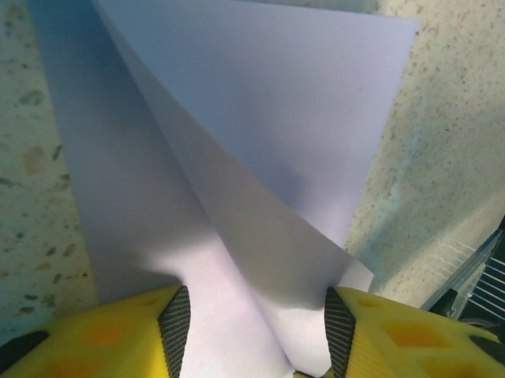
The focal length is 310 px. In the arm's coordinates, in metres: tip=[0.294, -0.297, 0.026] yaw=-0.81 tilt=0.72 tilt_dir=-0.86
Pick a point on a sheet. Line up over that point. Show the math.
Sheet: pixel (260, 126)
Where the gripper would land: (229, 276)
Offset right in the image: about 0.013 m
Offset up in the image: about 0.050 m
Image right, in the arm's axes = (cos(yaw), sin(yaw)) = (cos(-0.81), sin(-0.81)) = (0.689, -0.724)
Image up, in the arm's axes = (-sin(yaw), cos(yaw)) = (0.724, 0.689)
Move = offset right * image right + offset up * image up = 0.013 * (0.689, -0.724) + 0.050 * (0.724, 0.689) = (0.045, 0.025) m
Goal = tip + move = (0.294, -0.297) + (0.045, 0.025) = (0.339, -0.272) m
Length of the move = sqrt(0.045^2 + 0.025^2) = 0.051 m
Lined up already (within 0.02 m)? 0.051 >= 0.02, so no
